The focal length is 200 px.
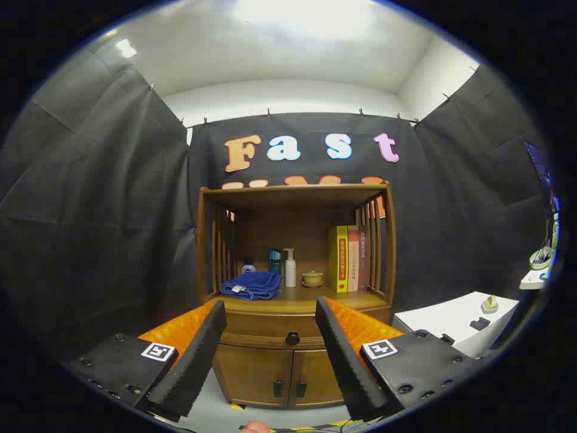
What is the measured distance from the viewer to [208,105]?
187.3cm

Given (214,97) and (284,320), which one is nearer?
(284,320)

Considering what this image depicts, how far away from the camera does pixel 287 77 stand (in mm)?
2017

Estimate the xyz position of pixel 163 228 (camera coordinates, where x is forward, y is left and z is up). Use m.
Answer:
(1.047, 0.776, -0.081)

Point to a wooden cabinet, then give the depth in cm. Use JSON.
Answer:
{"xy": [298, 300], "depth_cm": 61.4}

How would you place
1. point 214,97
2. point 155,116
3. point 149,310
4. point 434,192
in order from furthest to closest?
point 214,97 > point 434,192 > point 155,116 > point 149,310

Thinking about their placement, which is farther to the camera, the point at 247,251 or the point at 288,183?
the point at 288,183

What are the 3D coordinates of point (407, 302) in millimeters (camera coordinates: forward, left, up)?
(1174, -933, -738)

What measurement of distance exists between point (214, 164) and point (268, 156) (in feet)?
1.550

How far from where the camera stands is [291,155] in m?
1.514

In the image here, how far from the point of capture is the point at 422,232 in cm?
128.2

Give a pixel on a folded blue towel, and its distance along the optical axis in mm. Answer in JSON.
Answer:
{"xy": [250, 284], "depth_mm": 650}

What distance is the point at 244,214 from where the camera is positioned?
970 mm

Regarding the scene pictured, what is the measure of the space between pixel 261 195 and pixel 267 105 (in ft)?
5.702

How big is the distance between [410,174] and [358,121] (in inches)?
28.96

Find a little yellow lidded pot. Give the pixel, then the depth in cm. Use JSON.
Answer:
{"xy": [312, 278], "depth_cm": 81.9}

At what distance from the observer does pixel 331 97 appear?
6.102 ft

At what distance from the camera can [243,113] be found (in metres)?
1.784

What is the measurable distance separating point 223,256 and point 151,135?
111.3 cm

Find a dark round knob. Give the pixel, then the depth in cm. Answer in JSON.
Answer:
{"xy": [292, 338], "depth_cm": 45.5}

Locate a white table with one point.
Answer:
(453, 319)

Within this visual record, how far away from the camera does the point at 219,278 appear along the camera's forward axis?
2.241 feet
